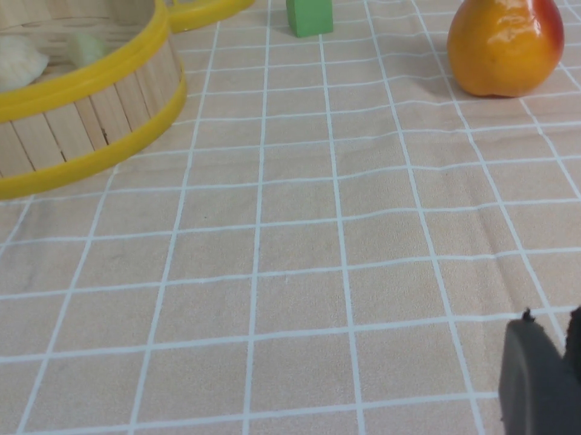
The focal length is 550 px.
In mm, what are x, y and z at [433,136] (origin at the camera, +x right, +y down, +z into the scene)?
(97, -55, 369)

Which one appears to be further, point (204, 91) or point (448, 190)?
point (204, 91)

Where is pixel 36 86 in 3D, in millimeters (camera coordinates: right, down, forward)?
(-145, -75, 331)

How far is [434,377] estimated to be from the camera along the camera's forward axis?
0.786 feet

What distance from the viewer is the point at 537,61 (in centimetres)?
35.8

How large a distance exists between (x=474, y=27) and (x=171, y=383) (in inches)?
11.33

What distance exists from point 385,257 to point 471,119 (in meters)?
0.144

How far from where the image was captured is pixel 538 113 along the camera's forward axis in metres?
0.375

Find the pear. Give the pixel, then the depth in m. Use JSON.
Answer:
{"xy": [502, 46], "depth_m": 0.354}

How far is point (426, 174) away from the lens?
34.1 centimetres

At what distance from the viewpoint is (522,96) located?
1.289 feet

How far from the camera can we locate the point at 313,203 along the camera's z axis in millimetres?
334

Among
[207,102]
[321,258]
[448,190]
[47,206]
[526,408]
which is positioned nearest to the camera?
[526,408]

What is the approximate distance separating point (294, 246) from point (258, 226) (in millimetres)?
28

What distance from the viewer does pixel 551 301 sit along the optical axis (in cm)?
26.1

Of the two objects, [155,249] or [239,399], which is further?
[155,249]

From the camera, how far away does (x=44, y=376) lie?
0.877 ft

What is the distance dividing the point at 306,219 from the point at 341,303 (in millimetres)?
66
